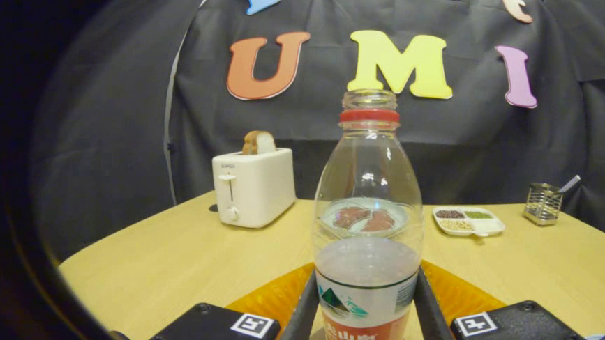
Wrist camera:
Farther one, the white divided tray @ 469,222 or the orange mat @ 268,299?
white divided tray
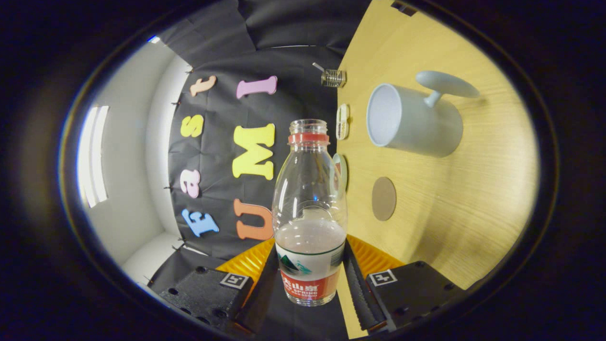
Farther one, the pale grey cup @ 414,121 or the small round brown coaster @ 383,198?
small round brown coaster
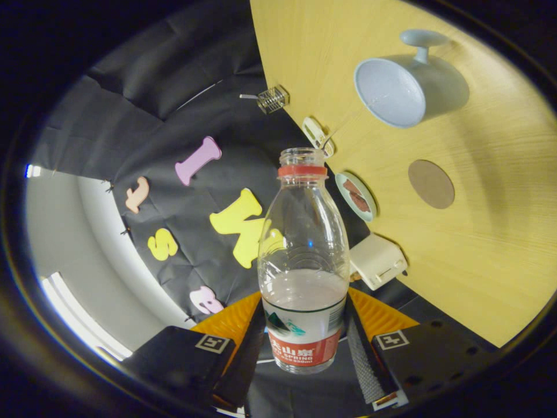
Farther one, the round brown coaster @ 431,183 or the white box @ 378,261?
white box
